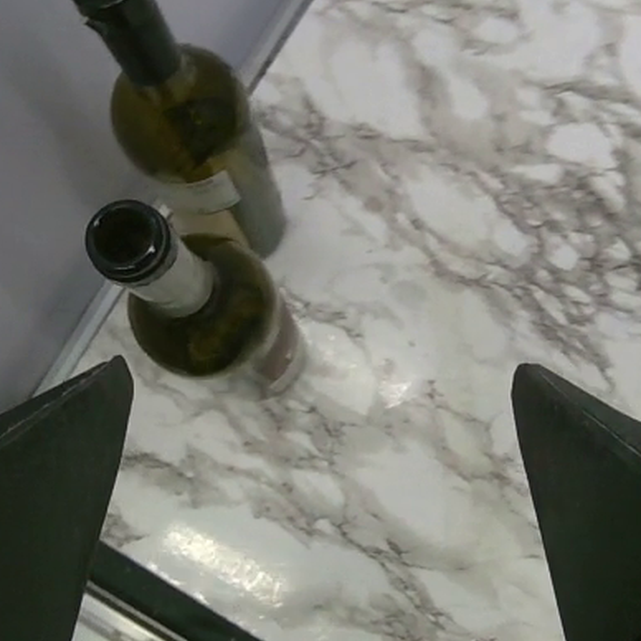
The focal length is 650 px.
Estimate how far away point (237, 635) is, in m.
0.457
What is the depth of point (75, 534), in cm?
11.9
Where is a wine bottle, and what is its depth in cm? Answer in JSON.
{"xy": [182, 121], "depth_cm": 31.9}
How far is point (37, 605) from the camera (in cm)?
10.4
